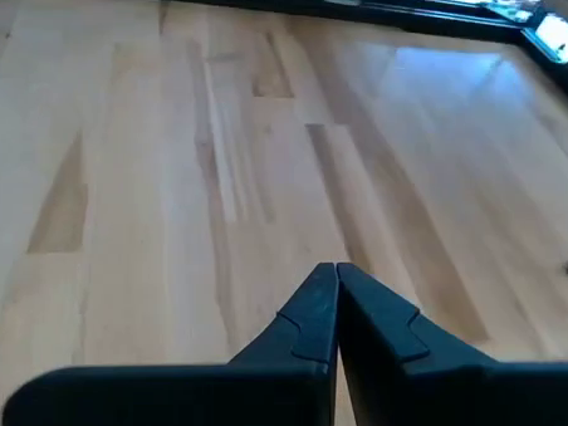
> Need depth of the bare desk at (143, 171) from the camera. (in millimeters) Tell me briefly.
The distance from the camera to the bare desk at (143, 171) is 321 mm.
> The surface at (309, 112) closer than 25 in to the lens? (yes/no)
Yes.
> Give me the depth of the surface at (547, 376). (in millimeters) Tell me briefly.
The surface at (547, 376) is at a depth of 34 mm.
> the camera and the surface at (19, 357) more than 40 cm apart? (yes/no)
No.
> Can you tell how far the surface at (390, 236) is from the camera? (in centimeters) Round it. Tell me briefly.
From the lens, the surface at (390, 236) is about 33 cm away.
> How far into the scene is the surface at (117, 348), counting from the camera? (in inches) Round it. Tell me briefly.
From the viewpoint of this photo, the surface at (117, 348) is 9 in away.
